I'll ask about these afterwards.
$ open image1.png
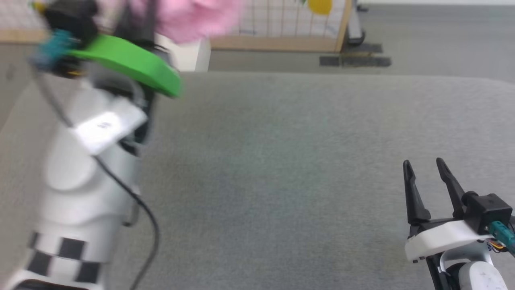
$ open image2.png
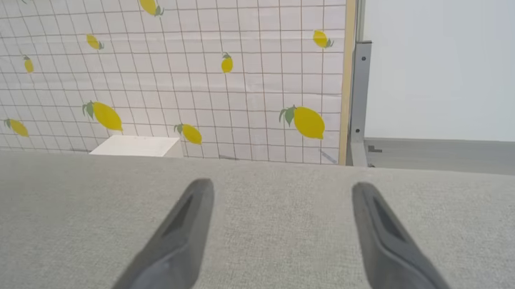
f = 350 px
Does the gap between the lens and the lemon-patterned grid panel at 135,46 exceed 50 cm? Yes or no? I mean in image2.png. yes
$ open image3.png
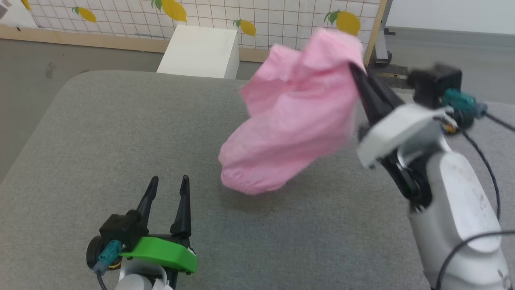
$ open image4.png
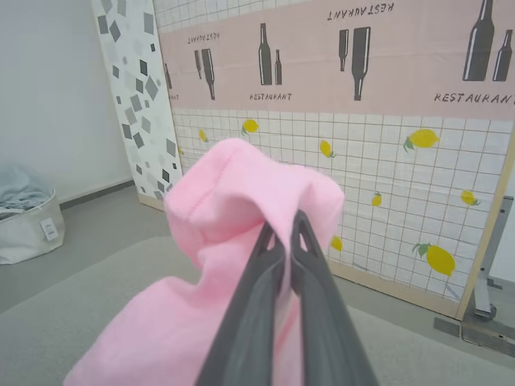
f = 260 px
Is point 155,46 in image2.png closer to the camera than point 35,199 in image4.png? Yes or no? yes
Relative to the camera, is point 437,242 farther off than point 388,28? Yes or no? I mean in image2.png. no
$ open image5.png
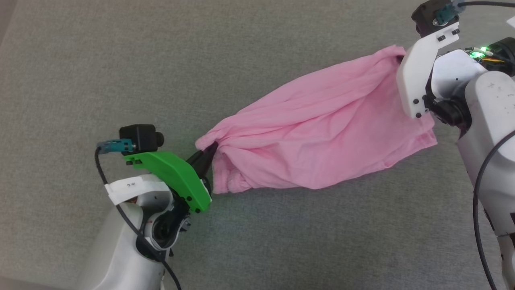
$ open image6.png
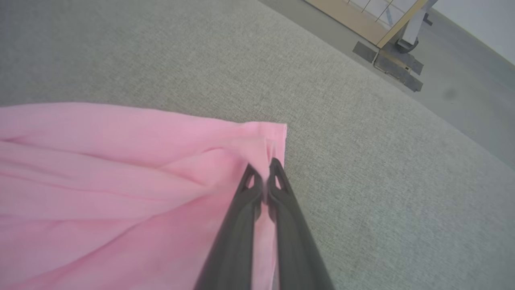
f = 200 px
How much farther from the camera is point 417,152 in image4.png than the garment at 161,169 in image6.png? 55.6 cm
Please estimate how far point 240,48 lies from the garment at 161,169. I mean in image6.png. ~12.2 cm
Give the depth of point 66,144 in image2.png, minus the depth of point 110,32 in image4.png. -25.4 cm
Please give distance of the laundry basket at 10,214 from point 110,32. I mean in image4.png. ~101.4 cm
